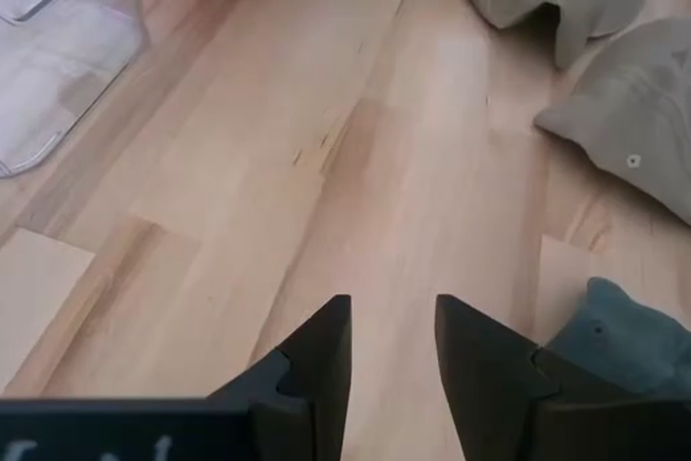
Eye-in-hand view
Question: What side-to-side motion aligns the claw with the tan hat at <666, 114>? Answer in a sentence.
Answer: The lateral move that lines the hand up with the tan hat at <666, 114> is 190 mm to the right.

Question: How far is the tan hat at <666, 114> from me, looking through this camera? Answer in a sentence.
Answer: The scene depth at the tan hat at <666, 114> is 276 mm.

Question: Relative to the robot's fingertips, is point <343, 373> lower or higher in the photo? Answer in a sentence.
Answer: In the photo, point <343, 373> appears lower than the robot's fingertips.

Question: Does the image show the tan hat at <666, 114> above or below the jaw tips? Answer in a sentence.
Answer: The tan hat at <666, 114> appears above the jaw tips in the image.

